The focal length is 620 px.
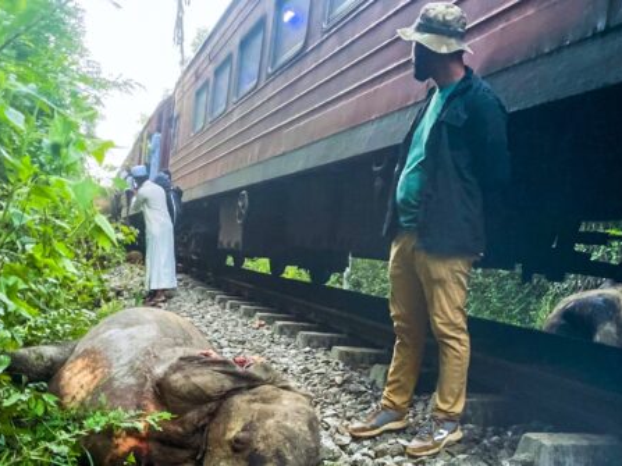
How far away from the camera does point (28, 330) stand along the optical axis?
2985mm

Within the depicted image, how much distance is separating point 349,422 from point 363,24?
280cm

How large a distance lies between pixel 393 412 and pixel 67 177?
174 cm

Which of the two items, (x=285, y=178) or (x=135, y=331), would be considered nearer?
(x=135, y=331)

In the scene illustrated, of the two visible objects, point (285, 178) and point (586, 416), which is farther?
point (285, 178)

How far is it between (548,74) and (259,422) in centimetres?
170

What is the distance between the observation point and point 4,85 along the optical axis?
151cm

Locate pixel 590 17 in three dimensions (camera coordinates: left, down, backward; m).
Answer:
(-1.03, -0.79, -2.28)

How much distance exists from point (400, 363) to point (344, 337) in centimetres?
174

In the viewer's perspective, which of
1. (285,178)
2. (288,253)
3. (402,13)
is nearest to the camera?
(402,13)

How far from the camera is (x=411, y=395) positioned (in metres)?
2.88

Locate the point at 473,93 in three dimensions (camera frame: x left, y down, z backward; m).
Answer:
(-0.67, -0.57, -2.55)

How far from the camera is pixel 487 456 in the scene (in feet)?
8.16

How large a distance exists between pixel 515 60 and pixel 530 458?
166 cm

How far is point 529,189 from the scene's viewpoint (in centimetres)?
362

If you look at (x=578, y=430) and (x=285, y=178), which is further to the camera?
(x=285, y=178)

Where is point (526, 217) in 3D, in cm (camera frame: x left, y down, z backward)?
(-135, -10, -387)

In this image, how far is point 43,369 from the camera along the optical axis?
8.67 ft

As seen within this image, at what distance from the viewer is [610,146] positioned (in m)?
3.00

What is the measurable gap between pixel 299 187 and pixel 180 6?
5.67 m

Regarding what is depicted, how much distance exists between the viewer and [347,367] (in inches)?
151

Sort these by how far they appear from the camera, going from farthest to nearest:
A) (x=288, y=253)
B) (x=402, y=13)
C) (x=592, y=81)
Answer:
(x=288, y=253)
(x=402, y=13)
(x=592, y=81)

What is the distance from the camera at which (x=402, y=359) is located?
290 cm
